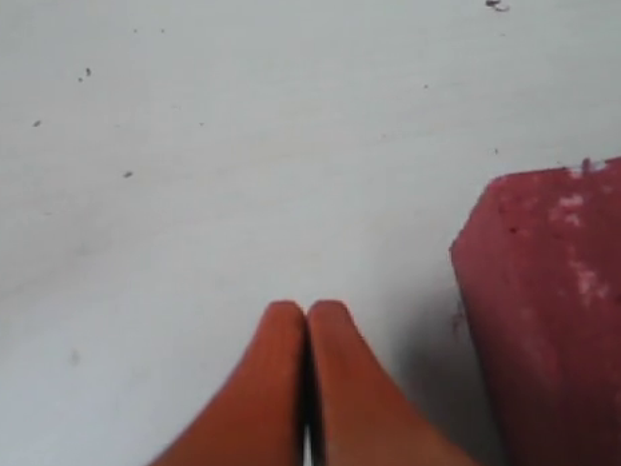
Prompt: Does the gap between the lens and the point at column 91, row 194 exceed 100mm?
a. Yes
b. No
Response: a

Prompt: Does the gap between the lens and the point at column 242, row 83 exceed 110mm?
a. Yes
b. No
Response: a

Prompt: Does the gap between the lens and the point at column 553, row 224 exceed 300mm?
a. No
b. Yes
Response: a

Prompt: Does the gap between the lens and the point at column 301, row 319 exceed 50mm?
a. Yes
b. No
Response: a

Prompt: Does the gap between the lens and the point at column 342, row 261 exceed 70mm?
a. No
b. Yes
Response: b

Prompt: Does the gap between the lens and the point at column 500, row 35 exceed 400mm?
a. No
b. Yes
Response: a

